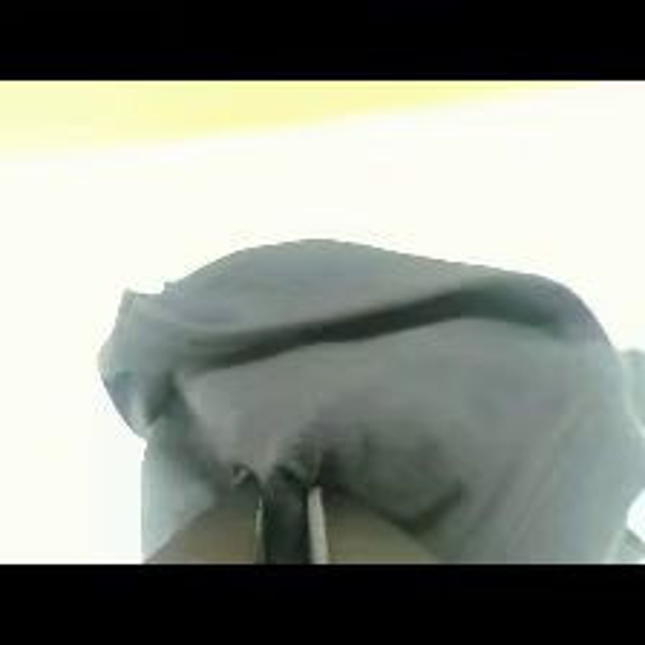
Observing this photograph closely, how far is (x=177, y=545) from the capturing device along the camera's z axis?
138mm

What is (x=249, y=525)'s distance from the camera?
154 millimetres

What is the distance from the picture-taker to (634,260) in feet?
1.465

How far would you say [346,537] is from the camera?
147mm

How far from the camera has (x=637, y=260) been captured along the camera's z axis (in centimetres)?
44.6
